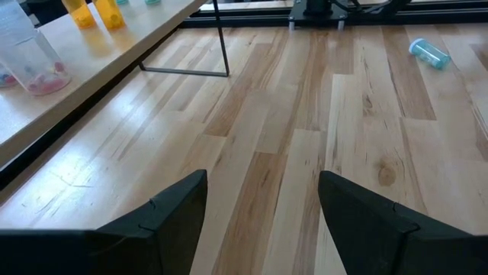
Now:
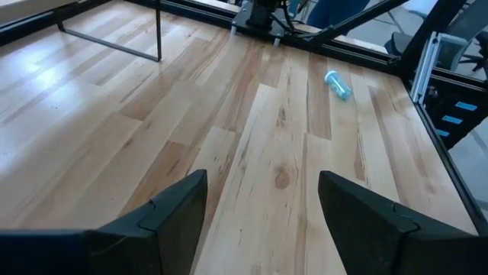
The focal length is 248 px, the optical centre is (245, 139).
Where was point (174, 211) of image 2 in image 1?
on the gripper
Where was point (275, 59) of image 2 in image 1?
[343, 43]
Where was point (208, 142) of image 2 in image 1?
[294, 146]
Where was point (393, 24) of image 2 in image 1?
out of view
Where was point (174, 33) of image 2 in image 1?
[235, 45]
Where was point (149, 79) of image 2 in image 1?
[223, 95]
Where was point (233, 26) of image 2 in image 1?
[291, 21]
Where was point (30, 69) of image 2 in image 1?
[127, 110]
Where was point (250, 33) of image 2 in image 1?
[310, 23]
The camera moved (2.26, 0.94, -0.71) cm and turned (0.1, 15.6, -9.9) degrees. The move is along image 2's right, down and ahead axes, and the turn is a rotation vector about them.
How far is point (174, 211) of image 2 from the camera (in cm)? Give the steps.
Match in image 1: it moves with the camera, so can't triangulate
Estimated depth ≈ 6.7 cm
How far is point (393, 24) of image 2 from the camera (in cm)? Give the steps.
Match in image 1: out of view, so can't triangulate
Estimated depth ≈ 337.2 cm
